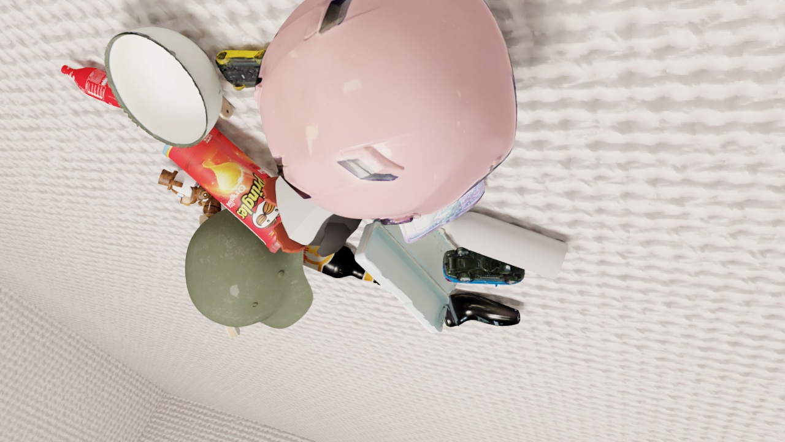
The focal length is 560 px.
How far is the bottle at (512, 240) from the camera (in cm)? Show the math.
Edges: (446, 224), (562, 264)
Physical size parallel to the image plane ≈ 16.8 cm
Size in the image = √((562 − 446)² + (264 − 224)²) = 123 px
Depth = focal length × physical size / size in the image = 560 × 16.8 / 123 = 76.5 cm
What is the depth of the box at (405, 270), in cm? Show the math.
Edges: (365, 226), (447, 306)
Physical size parallel to the image plane ≈ 16.6 cm
Size in the image = √((447 − 365)² + (306 − 226)²) = 115 px
Depth = focal length × physical size / size in the image = 560 × 16.6 / 115 = 80.8 cm
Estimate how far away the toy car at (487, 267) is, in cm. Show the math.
Edges: (443, 265), (524, 270)
Physical size parallel to the image plane ≈ 11.9 cm
Size in the image = √((524 − 443)² + (270 − 265)²) = 81 px
Depth = focal length × physical size / size in the image = 560 × 11.9 / 81 = 82.3 cm
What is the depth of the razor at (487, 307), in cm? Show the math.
Edges: (445, 315), (519, 313)
Physical size parallel to the image plane ≈ 12.7 cm
Size in the image = √((519 − 445)² + (315 − 313)²) = 74 px
Depth = focal length × physical size / size in the image = 560 × 12.7 / 74 = 96.1 cm
